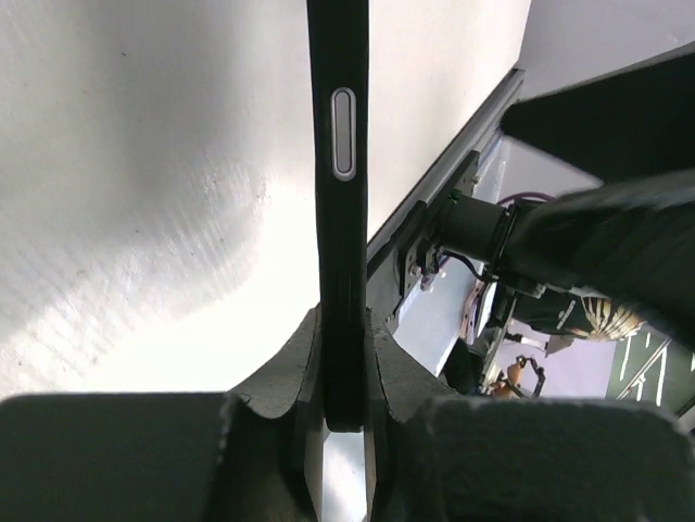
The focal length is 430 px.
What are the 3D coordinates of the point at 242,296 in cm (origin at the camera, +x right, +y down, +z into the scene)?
(-5.4, 1.4, 21.3)

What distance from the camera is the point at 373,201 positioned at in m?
0.313

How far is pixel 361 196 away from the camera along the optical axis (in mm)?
98

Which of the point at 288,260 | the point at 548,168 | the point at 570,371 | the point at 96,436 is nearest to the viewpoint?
the point at 96,436

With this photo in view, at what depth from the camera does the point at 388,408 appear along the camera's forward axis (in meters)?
0.066

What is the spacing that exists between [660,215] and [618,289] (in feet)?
0.059

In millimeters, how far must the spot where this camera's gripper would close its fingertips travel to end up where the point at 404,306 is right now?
333

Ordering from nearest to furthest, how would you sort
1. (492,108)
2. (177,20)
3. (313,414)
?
(313,414), (177,20), (492,108)

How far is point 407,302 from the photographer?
48.6 cm

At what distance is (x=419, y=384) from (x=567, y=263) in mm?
44

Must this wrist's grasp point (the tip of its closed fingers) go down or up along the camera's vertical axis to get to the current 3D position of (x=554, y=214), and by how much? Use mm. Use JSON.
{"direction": "up", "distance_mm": 29}

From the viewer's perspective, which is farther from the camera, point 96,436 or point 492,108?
point 492,108

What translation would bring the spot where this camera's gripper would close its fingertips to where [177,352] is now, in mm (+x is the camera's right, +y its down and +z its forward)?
(-74, 20, 35)

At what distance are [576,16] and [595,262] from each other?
607 mm

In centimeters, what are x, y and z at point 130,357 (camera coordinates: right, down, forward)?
(-8.4, 3.4, 16.3)

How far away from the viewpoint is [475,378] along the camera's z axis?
10.398ft

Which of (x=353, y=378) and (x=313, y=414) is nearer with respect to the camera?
(x=313, y=414)

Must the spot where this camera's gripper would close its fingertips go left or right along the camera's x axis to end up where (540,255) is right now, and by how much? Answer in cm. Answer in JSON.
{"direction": "right", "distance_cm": 4.5}

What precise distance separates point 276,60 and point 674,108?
0.153 metres

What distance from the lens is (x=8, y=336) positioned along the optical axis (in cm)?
12.0

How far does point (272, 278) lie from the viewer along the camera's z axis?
0.231 metres

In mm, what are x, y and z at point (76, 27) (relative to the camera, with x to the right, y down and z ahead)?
(-71, -62, 109)

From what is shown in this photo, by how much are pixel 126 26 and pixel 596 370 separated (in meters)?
4.507

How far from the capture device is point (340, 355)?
0.115 meters

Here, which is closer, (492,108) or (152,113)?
(152,113)

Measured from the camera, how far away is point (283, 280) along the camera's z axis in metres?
0.242

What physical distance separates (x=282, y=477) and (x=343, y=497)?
554 millimetres
